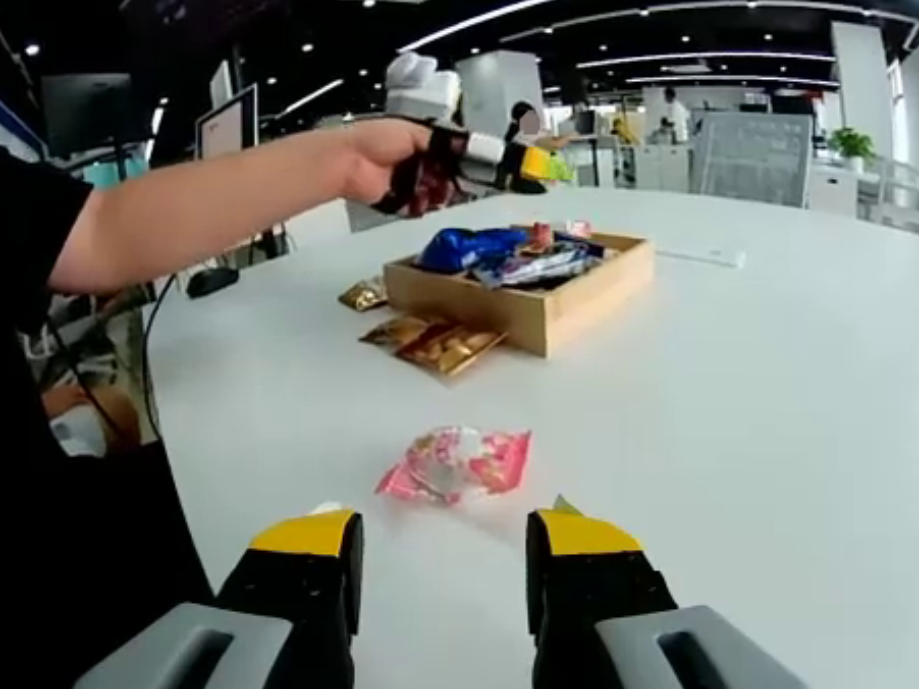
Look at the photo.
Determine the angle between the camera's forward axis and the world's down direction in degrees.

64°

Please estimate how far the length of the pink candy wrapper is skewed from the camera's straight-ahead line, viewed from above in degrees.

88°

